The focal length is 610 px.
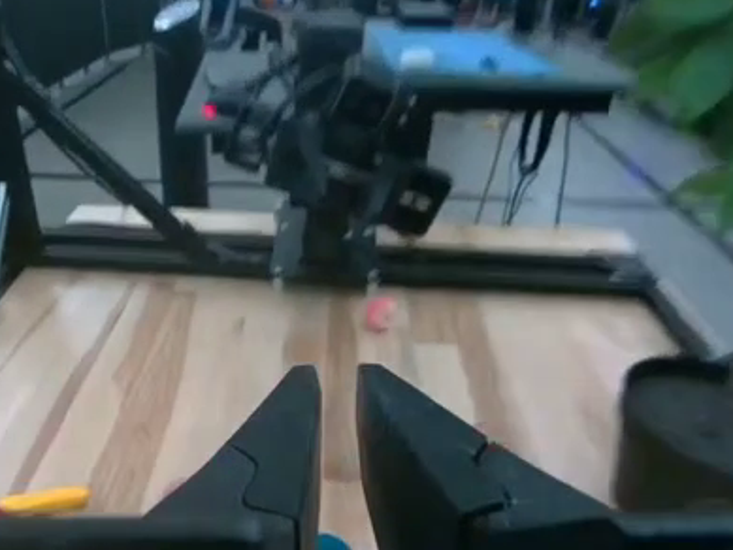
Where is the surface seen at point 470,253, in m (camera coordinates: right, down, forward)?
(0.123, -0.026, 0.772)

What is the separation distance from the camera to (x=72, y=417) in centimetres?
48.8

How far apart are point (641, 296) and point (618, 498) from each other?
328 mm

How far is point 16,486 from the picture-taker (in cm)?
42.0

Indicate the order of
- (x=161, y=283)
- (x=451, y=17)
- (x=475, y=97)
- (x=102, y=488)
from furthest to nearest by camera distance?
(x=451, y=17)
(x=475, y=97)
(x=161, y=283)
(x=102, y=488)

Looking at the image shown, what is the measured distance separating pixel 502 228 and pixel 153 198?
45.7 centimetres

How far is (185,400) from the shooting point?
1.716 feet

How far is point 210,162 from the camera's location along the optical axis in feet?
3.329

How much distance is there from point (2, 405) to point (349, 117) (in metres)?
0.384

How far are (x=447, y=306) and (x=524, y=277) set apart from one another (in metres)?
0.106

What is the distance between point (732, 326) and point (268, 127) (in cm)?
229.7

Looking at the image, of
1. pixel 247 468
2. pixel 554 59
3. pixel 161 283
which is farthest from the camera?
pixel 554 59

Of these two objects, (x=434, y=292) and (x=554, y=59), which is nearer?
(x=434, y=292)

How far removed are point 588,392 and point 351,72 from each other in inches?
14.15

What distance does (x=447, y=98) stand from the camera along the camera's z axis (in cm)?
104.3

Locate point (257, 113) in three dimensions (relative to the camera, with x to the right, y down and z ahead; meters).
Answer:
(-0.086, -0.126, 0.474)

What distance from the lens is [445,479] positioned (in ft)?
0.221

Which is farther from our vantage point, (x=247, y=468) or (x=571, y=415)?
(x=571, y=415)

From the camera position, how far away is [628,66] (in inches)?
12.47

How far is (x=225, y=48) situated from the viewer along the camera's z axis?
1466 millimetres

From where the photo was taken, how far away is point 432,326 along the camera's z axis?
0.660 meters

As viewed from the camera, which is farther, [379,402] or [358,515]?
[358,515]

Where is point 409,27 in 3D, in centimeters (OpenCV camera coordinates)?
(9.0, -54.4, 137.1)
